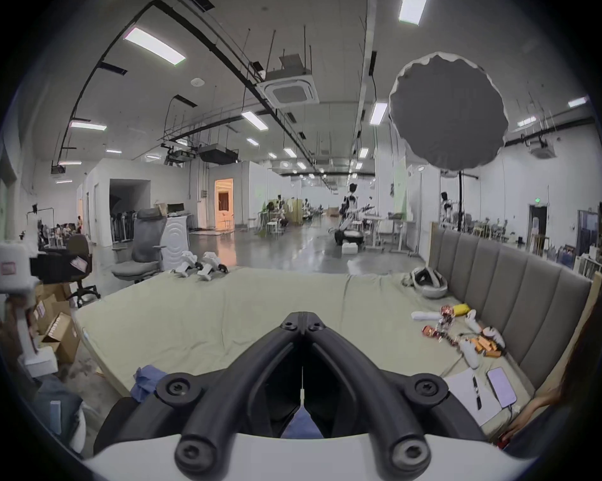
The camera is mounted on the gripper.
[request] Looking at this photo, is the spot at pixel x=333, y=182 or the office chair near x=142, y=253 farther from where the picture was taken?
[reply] the spot at pixel x=333, y=182
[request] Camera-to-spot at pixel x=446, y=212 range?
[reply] 390 centimetres
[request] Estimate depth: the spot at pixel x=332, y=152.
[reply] 802 centimetres
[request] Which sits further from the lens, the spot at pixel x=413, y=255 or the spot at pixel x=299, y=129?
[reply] the spot at pixel x=299, y=129
